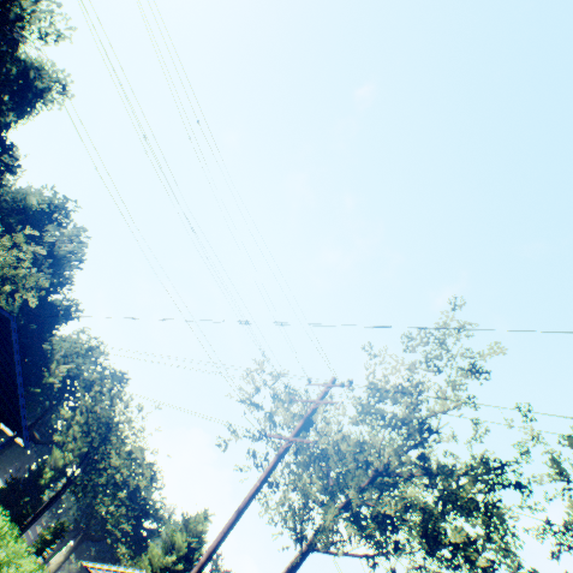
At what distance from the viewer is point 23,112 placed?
59.0 metres

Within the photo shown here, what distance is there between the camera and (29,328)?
2271 inches

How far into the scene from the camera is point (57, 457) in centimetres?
7618

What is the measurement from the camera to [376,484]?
23962mm

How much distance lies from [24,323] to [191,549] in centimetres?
4827

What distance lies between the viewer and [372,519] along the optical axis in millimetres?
23091

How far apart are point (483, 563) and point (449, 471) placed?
10.9 ft

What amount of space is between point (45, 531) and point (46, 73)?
67.0m

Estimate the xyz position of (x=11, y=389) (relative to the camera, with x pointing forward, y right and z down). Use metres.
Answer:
(17.56, -12.88, 4.70)

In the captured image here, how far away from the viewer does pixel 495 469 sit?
62.4 feet

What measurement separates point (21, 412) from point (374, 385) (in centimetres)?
1578

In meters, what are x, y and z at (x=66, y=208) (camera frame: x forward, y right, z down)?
(72.73, -44.12, -15.92)

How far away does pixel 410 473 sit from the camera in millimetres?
18506

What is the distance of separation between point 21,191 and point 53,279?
17664 millimetres

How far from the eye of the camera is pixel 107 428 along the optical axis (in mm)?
62704

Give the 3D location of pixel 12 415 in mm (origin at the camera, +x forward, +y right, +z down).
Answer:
(17608, -12781, 5851)

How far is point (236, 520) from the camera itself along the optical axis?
429 inches

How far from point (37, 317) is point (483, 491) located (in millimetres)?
66685
